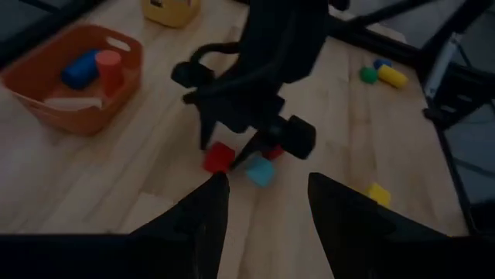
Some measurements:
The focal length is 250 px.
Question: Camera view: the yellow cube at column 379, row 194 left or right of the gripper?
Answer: right

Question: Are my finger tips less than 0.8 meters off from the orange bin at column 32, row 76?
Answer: Yes.

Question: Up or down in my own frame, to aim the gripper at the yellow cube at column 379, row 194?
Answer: down

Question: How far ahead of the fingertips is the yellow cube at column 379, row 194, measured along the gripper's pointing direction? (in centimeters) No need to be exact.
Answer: 20

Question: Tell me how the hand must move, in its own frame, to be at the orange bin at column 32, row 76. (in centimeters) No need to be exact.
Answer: left 28, up 3, forward 22

